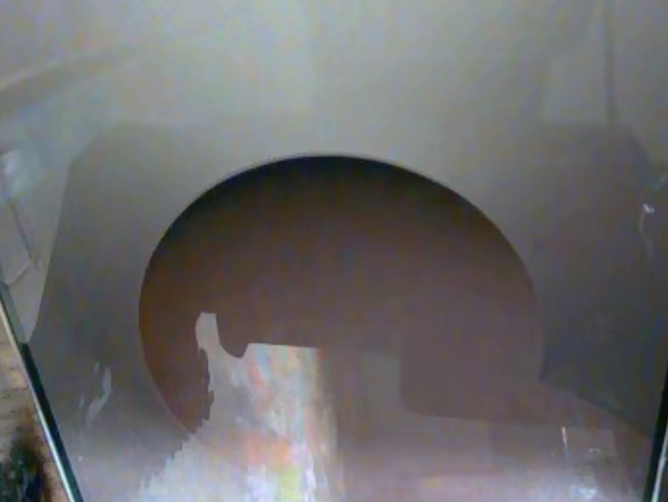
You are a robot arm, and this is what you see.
Give me the range from the camera to the surface at (159, 110).
7.4 cm
20 cm: is the surface at (522, 356) farther than that from the camera?
no
Let me know the depth of the surface at (312, 290).
8.2 cm
What's the length of the vector from the surface at (224, 348) to the surface at (312, 290)?
1.5 cm
What distance separates the surface at (16, 264) from the camera?
8.4 cm
Tell me the distance from the viewpoint to the surface at (224, 348).
8.6 cm
